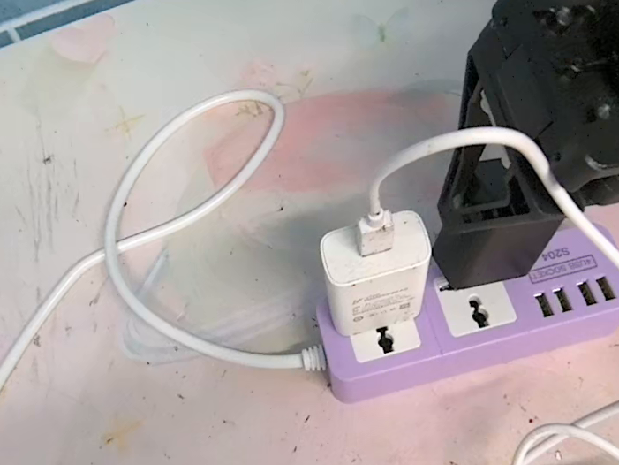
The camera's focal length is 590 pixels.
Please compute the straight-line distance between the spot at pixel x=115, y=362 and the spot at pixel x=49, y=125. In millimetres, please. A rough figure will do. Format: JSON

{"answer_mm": 194}

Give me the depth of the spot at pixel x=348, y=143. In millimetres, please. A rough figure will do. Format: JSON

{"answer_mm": 406}

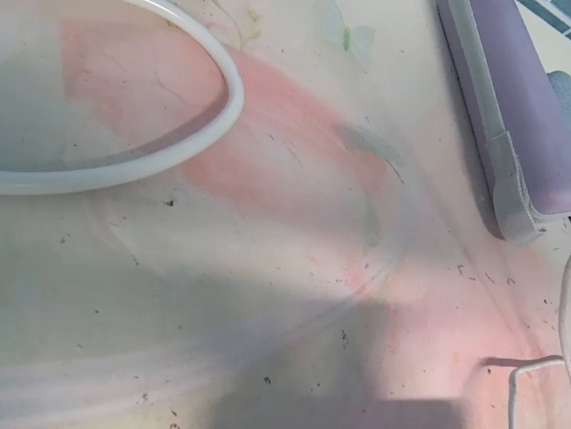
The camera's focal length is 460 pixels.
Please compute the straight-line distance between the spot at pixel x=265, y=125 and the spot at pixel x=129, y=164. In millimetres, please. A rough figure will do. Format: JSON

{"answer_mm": 70}

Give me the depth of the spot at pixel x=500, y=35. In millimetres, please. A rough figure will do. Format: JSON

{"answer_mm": 305}

